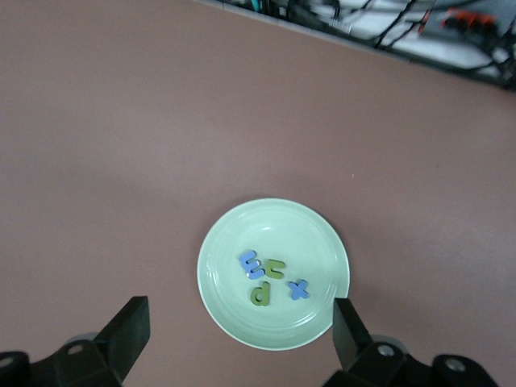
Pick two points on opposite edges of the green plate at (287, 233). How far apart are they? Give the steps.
Real span ≈ 20.0 cm
Edge pixels: (237, 339), (307, 207)
Apparent span = sqrt((307 - 237)^2 + (339 - 207)^2) = 149 px
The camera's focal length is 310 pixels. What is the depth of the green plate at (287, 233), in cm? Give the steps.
Distance from the camera = focal length * real span / apparent span = 310 * 20.0 / 149 = 41.6 cm
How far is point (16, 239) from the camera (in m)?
0.48
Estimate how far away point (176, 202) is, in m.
0.45
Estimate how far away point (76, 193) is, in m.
0.47
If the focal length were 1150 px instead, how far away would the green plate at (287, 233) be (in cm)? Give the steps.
Distance from the camera = focal length * real span / apparent span = 1150 * 20.0 / 149 = 154.4 cm
